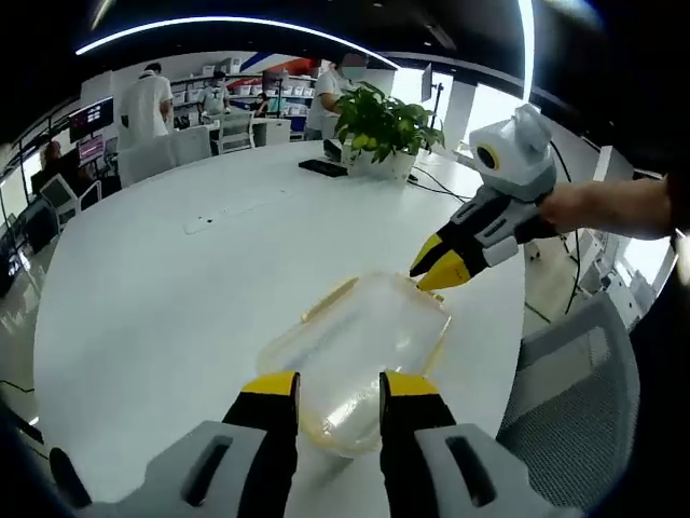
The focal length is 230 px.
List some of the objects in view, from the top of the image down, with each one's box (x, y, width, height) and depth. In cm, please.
- computer monitor: [420, 64, 12, 39], 163.3 cm
- computer monitor: [262, 70, 27, 23], 296.8 cm
- green potted plant: [335, 82, 109, 99], 62.2 cm
- gray mesh chair: [219, 111, 35, 43], 235.0 cm
- gray mesh chair: [170, 125, 41, 41], 74.4 cm
- black phone: [323, 139, 19, 23], 81.5 cm
- black phone: [299, 160, 48, 18], 70.5 cm

